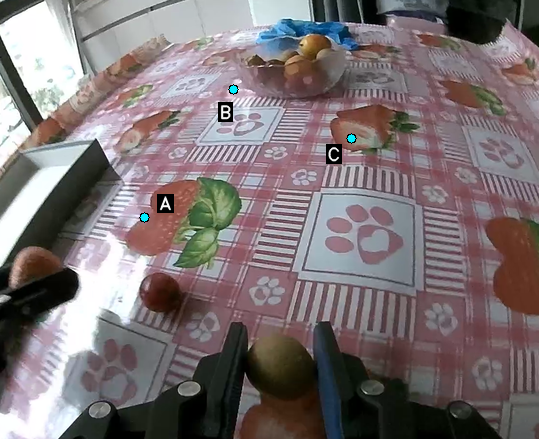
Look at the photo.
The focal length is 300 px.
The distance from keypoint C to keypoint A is 184 millimetres.
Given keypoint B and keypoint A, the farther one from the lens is keypoint B.
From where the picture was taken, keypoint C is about 248 millimetres away.
